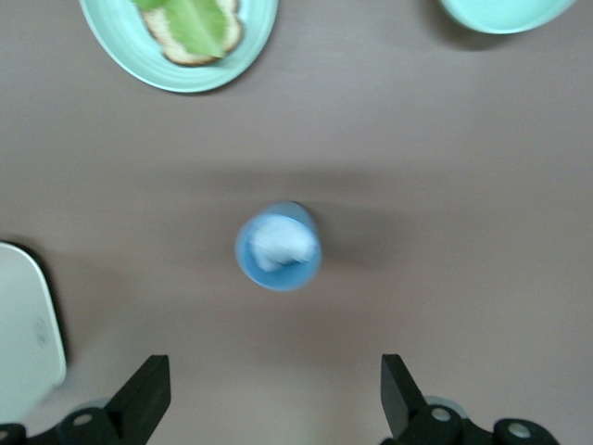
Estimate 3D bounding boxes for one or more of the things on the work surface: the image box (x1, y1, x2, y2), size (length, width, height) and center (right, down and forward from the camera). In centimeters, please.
- blue cup: [235, 201, 322, 291], [8.5, 7.7, 9.4], [-1.5, 1.8, 40.2] cm

